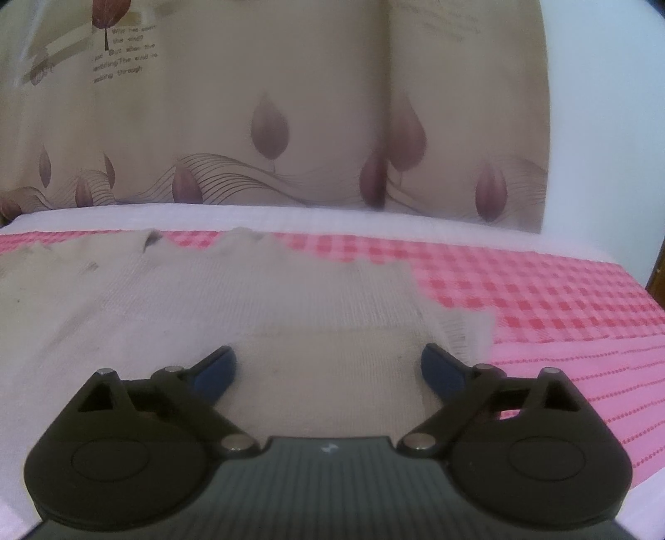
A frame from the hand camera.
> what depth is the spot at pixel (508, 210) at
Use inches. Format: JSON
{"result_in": 14.8}
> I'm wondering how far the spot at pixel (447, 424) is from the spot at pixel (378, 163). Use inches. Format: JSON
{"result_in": 14.0}
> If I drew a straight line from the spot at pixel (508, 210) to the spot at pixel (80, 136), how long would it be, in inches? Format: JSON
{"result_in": 27.4}
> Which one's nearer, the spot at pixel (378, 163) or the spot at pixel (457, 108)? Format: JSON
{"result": "spot at pixel (457, 108)"}
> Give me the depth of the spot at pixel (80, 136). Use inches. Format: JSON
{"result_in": 14.3}
